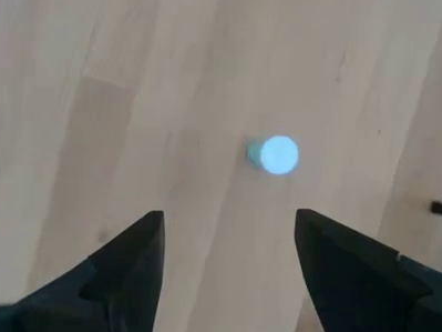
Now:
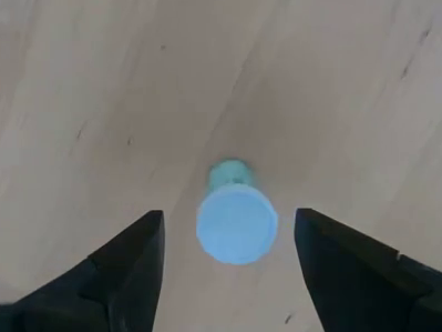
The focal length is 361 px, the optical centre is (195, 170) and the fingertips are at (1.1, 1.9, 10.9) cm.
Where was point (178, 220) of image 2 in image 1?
[231, 190]
